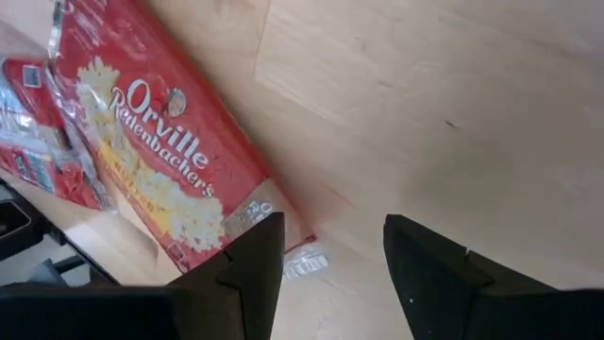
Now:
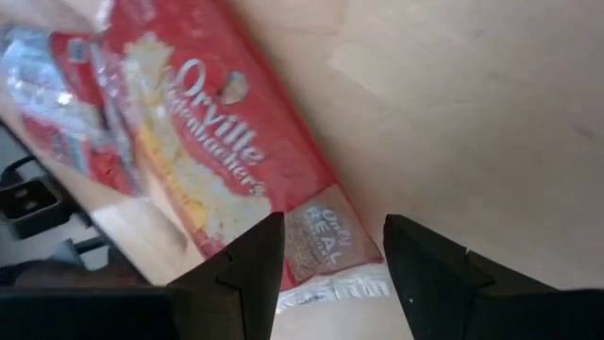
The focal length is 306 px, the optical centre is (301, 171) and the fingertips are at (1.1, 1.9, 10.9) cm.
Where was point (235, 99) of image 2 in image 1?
[178, 112]
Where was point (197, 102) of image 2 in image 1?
[147, 117]
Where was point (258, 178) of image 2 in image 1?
[207, 181]
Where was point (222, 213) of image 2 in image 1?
[183, 217]
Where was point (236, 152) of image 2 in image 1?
[186, 159]
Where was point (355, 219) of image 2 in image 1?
[289, 207]
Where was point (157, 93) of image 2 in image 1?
[110, 112]
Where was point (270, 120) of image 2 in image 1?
[209, 128]
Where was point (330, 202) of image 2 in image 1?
[266, 194]
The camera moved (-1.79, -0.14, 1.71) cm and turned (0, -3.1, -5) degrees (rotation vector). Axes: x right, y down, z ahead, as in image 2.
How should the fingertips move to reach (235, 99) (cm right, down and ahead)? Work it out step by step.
In image 1: (178, 112)
Lens distortion: small
Corrected for the turn = (178, 112) rotated by (0, 3.1, 5) degrees = (202, 104)
Disparity in x = 202 - 235 = -33 px
Pixels from centre = 202 - 301 = -99 px
Depth = (focal length × move right - pixels from centre × move ahead) / disparity = (306 × (-1.79) - (-99) × 1.71) / (-33) = (-547.74 - (-169.29)) / (-33) = -378.45 / (-33) = 11.5 cm
Right of the camera = (x - centre x) × depth / focal length = (235 - 301) × 11.5 / 306 = -2.5 cm
Down from the camera = (y - centre y) × depth / focal length = (99 - 171) × 11.5 / 306 = -2.7 cm
From the fingertips = (right, down, depth) - fingertips = (-2.5, -2.7, 11.5) - (1.1, 1.9, 10.9) = (-3.6, -4.6, 0.6) cm
Between the fingers? no
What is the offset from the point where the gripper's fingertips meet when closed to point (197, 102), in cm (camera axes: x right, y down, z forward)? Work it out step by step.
In image 1: (147, 117)
Lens distortion: small
Corrected for the turn = (147, 117) rotated by (0, 3.1, 5) degrees = (172, 106)
Disparity in x = 172 - 197 = -25 px
Pixels from centre = 172 - 301 = -129 px
Depth = (focal length × move right - pixels from centre × move ahead) / disparity = (306 × (-1.79) - (-129) × 1.71) / (-25) = (-547.74 - (-220.59)) / (-25) = -327.15 / (-25) = 13.1 cm
Right of the camera = (x - centre x) × depth / focal length = (197 - 301) × 13.1 / 306 = -4.5 cm
Down from the camera = (y - centre y) × depth / focal length = (102 - 171) × 13.1 / 306 = -3.0 cm
From the fingertips = (right, down, depth) - fingertips = (-4.5, -3.0, 13.1) - (1.1, 1.9, 10.9) = (-5.6, -4.9, 2.2) cm
Between the fingers? no
